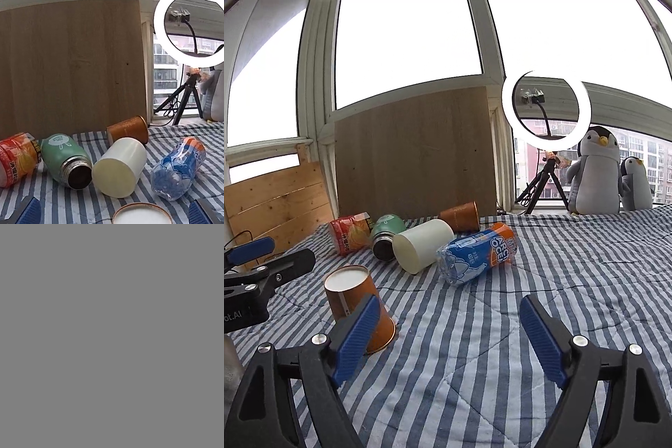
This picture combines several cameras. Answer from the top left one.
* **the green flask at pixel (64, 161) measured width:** 77 millimetres.
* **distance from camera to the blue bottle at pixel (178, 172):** 302 millimetres.
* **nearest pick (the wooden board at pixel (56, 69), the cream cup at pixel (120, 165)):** The cream cup.
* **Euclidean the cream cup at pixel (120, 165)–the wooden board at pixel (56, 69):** 369 millimetres.
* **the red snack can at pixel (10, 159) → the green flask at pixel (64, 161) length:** 102 millimetres.
